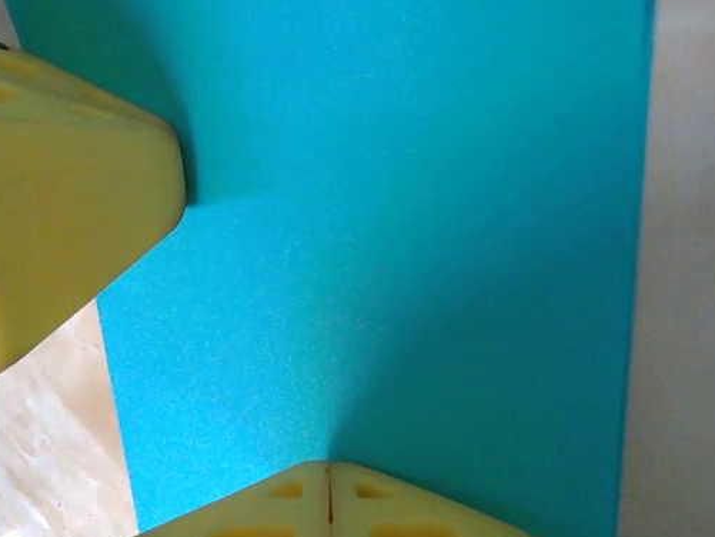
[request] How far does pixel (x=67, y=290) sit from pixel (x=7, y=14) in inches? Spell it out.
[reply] three inches
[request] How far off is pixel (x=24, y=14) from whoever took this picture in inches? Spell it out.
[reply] four inches
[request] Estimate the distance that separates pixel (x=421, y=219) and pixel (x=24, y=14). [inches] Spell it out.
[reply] three inches
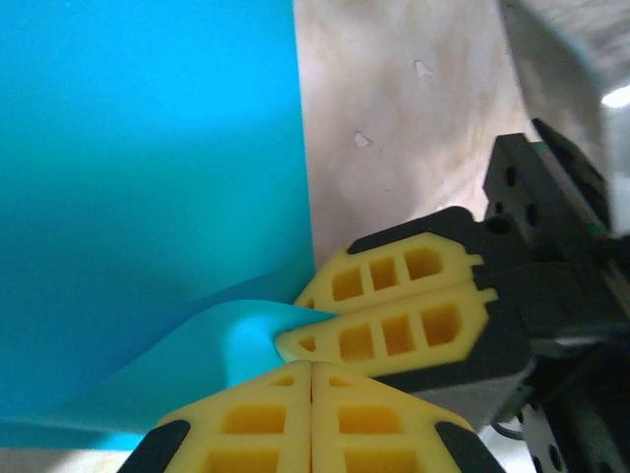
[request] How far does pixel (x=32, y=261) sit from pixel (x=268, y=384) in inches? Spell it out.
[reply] two inches
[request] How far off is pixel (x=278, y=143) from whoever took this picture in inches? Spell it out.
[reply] four inches
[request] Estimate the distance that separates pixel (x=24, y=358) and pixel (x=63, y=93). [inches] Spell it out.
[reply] two inches
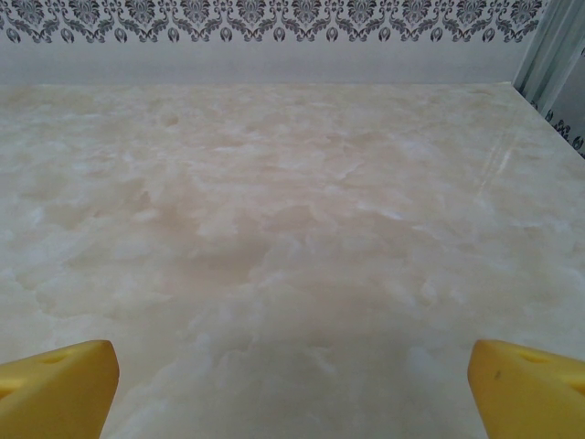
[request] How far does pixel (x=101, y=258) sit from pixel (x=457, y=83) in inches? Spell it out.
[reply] seventeen inches
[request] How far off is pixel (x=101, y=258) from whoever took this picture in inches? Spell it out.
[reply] nine inches
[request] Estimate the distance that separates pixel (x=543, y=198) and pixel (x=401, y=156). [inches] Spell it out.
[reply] four inches
